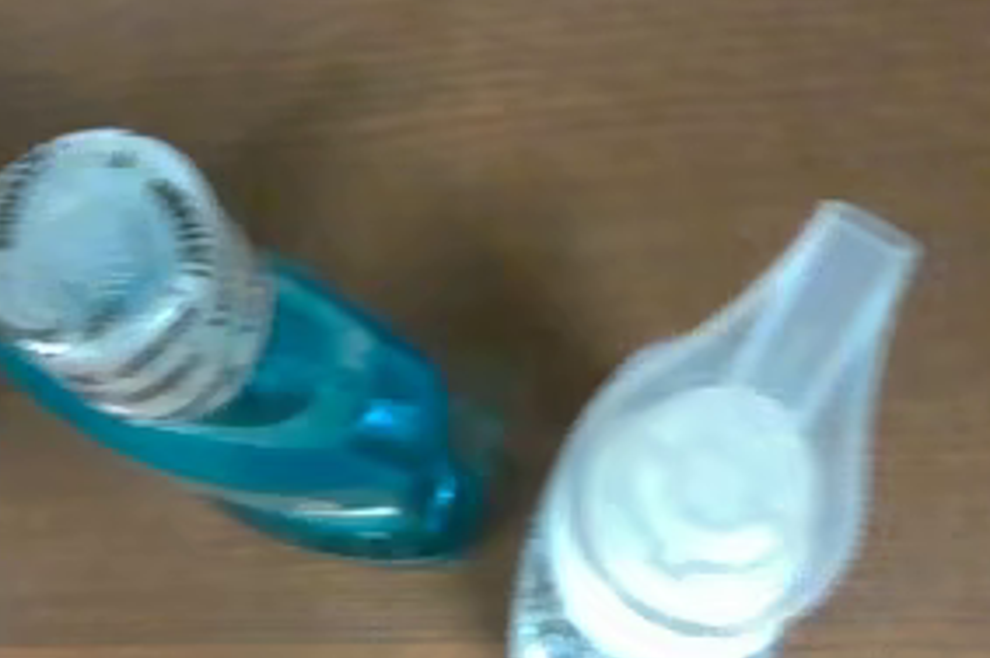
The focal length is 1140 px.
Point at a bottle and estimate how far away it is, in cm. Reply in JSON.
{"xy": [694, 540], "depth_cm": 13.6}
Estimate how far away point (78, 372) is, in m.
0.141
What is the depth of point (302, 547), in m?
0.301
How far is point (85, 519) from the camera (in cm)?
30.8
